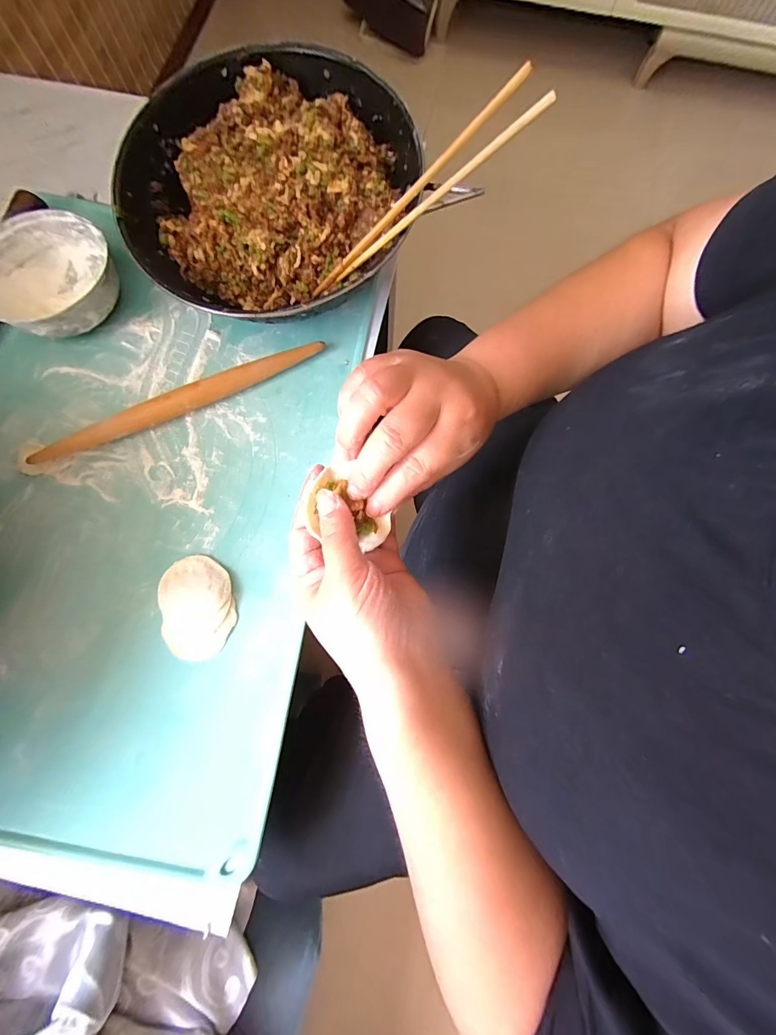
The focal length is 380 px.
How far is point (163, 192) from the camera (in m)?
0.370
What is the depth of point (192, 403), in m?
0.397
